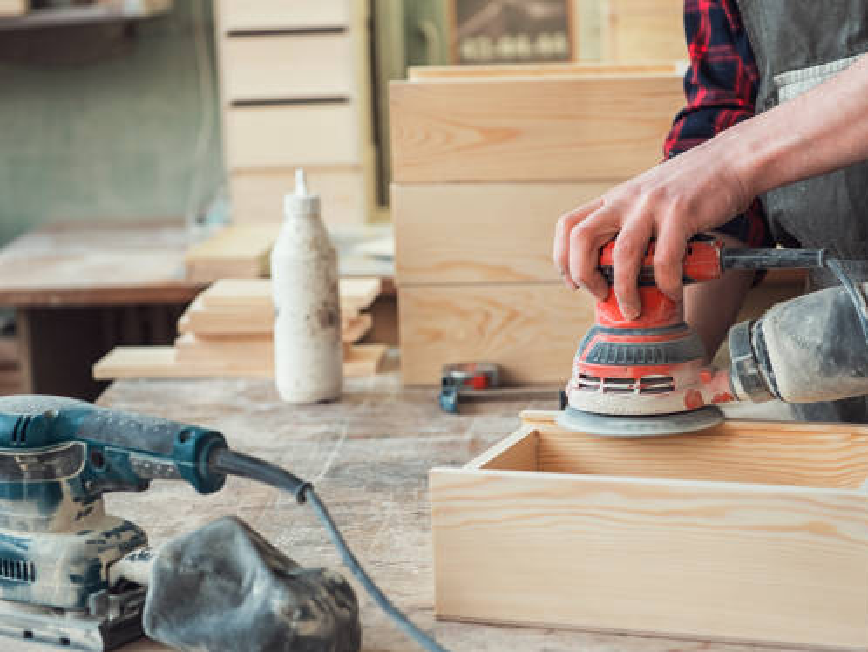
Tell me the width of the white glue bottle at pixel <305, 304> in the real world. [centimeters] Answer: approx. 6.7 cm
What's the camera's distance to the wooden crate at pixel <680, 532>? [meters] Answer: approx. 1.337 m
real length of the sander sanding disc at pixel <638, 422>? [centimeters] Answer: approx. 12.5 cm
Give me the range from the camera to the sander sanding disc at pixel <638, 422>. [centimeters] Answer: approx. 146.8 cm
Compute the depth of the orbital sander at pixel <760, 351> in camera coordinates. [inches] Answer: approx. 56.3 in
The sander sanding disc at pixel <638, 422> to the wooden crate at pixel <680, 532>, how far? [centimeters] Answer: approx. 15.1 cm
